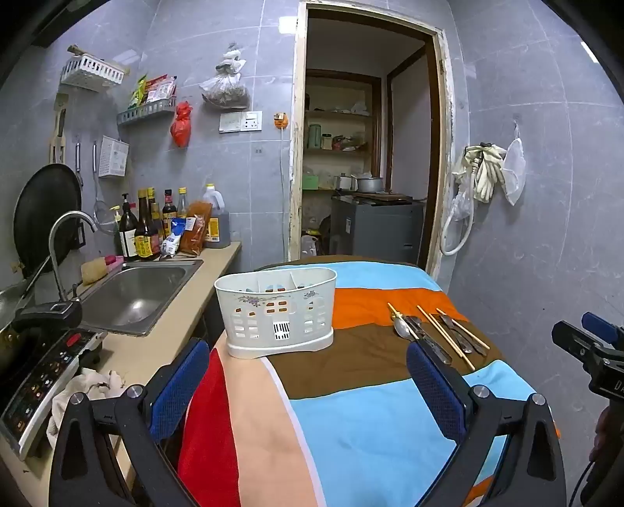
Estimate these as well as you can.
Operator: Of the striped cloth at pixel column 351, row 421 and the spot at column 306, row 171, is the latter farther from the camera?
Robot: Yes
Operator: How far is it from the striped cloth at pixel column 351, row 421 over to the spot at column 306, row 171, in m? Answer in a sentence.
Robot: The actual distance between the striped cloth at pixel column 351, row 421 and the spot at column 306, row 171 is close to 2.201 meters.
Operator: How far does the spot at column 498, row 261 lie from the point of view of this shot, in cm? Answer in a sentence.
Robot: Relative to the camera, the spot at column 498, row 261 sits at a depth of 77.9 centimeters.
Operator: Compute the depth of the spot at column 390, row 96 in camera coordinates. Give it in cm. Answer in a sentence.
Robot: In camera coordinates, the spot at column 390, row 96 has a depth of 165.8 centimeters.
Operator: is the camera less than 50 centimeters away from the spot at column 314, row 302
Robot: Yes
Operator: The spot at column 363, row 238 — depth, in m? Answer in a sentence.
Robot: The distance from the camera to the spot at column 363, row 238 is 1.403 meters.
